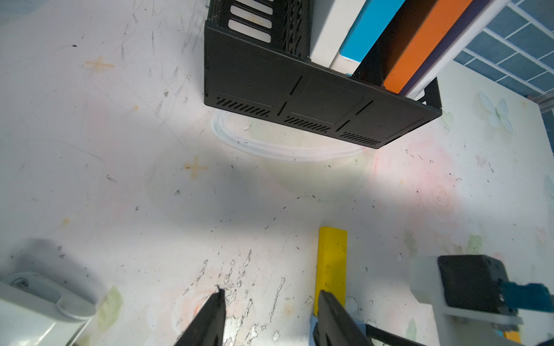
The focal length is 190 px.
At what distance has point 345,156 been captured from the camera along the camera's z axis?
10.67 inches

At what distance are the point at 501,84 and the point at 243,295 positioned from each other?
0.733 metres

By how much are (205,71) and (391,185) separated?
0.914 feet

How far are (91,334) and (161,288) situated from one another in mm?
55

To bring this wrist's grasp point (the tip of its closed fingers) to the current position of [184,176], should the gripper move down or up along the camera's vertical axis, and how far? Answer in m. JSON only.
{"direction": "up", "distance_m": 0.055}

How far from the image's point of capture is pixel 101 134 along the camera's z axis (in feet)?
0.609

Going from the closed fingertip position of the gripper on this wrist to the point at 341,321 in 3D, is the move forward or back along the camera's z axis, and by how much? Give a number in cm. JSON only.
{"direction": "back", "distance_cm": 2.4}

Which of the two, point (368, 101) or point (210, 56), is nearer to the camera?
point (210, 56)

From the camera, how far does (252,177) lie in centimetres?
22.3

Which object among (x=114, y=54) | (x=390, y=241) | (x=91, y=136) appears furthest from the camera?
(x=390, y=241)

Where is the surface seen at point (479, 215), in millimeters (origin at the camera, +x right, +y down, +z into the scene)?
(360, 56, 337)

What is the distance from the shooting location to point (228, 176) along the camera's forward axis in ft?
0.704

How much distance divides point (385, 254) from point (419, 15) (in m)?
0.241

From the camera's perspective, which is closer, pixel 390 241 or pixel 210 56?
pixel 210 56

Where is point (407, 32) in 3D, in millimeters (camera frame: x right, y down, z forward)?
(117, -120, 168)

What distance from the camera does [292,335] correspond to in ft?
0.658

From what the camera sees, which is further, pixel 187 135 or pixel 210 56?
pixel 187 135

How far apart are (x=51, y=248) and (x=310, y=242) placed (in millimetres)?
235

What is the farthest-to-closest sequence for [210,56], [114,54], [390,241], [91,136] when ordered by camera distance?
[390,241] > [114,54] > [91,136] > [210,56]

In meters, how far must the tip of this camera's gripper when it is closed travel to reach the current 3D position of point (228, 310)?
0.122

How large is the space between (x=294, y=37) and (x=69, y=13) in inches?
9.17

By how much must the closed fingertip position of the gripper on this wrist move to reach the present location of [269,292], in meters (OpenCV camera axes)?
(-0.003, 0.058, 0.107)

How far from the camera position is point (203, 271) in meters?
0.188

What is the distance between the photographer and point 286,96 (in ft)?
0.662

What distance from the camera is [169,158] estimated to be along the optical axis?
0.200m

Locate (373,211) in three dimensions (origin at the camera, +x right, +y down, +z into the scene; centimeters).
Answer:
(13.9, 3.9, 26.6)

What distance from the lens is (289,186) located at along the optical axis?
0.235 metres
